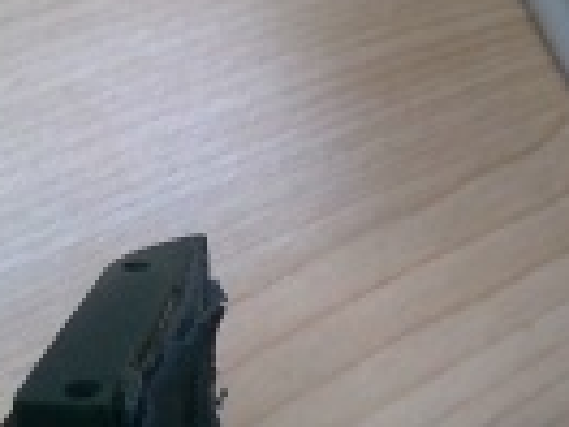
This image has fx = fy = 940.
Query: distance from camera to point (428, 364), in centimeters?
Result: 15.3 centimeters
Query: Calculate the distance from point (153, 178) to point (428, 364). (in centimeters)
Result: 5.4 centimeters
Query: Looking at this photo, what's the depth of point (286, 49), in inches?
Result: 6.3 inches
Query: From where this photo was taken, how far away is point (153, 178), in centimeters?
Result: 14.8 centimeters
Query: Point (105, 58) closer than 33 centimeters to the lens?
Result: yes
